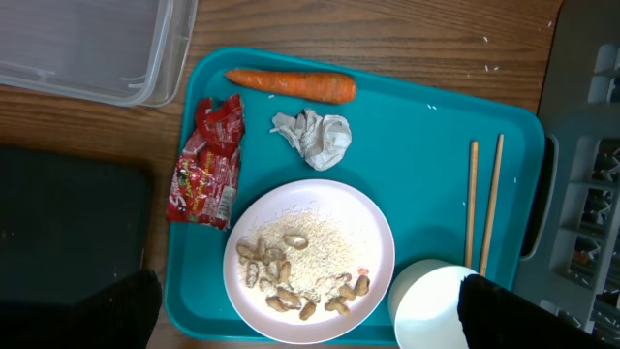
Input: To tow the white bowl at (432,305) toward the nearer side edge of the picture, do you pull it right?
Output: yes
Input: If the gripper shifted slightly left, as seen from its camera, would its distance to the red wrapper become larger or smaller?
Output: smaller
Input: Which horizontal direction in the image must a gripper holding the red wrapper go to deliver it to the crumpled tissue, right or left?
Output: right
